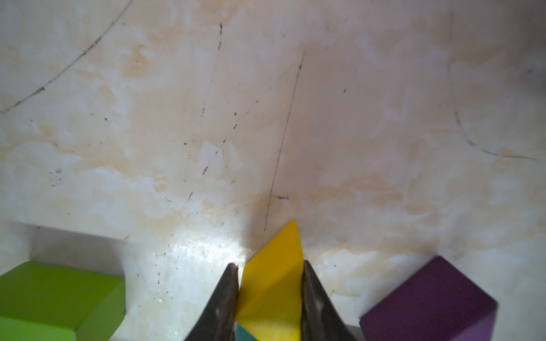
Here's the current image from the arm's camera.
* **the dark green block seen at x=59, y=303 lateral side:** left
